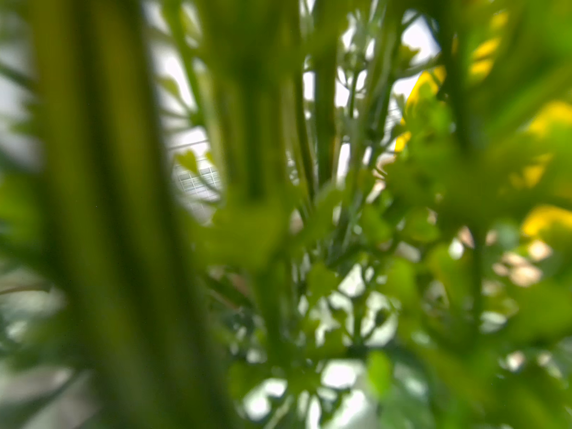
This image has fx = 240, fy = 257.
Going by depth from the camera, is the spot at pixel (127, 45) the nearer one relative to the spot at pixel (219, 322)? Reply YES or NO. YES
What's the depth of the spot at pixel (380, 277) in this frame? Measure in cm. 6.7
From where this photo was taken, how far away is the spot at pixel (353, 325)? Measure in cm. 7.1
